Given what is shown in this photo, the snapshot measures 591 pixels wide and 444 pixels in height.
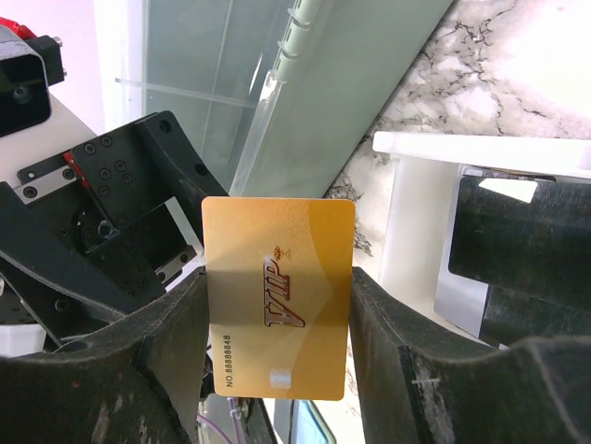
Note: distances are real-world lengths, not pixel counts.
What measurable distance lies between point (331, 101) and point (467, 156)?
0.523ft

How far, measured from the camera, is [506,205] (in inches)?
7.21

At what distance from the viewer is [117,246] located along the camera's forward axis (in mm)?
201

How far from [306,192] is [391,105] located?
0.401 ft

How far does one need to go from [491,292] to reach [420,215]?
0.069 meters

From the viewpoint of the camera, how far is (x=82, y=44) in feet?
2.233

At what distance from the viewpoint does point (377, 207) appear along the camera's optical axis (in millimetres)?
321

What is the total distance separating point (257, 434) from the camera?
0.649 metres

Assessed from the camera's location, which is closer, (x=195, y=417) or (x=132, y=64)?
(x=195, y=417)

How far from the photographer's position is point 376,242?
32.2 cm

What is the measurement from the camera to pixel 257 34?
0.725 ft

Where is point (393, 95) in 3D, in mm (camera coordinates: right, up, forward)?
(81, 104, 301)

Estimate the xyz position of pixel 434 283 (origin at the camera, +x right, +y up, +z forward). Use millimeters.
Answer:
(98, -43, 256)

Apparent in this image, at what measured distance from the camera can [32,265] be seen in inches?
5.98

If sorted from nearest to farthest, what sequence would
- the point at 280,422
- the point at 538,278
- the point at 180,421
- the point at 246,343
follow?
the point at 180,421, the point at 246,343, the point at 538,278, the point at 280,422

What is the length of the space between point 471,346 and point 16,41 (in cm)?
21.0

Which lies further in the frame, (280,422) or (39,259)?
(280,422)

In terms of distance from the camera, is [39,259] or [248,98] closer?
[39,259]

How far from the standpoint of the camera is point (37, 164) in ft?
0.603

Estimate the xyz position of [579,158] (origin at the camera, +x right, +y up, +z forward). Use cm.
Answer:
(7.7, 1.7, 9.8)

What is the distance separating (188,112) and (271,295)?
182 mm

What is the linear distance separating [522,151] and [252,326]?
0.110 metres

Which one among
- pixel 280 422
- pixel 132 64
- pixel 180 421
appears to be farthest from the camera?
pixel 280 422
